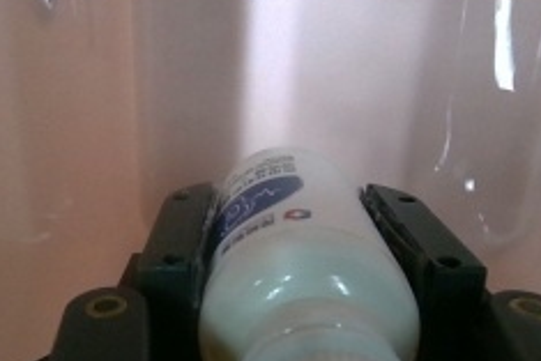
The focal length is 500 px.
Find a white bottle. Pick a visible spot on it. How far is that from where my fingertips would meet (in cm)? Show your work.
Where the fingertips would meet: pixel (278, 233), depth ≈ 11.2 cm
White bottle: pixel (309, 325), depth ≈ 6.3 cm
Forward = object depth − fingertip depth = 6.3 − 11.2 = -4.9 cm
Right of the fingertips ≈ 0.0 cm
Down from the fingertips ≈ 0.9 cm
Straight-line distance = √(forward² + right² + down²) = √((-4.9)² + 0.0² + 0.9²) = 5.0 cm
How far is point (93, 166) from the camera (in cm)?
18.0
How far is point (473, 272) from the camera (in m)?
0.073
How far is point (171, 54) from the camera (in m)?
0.164
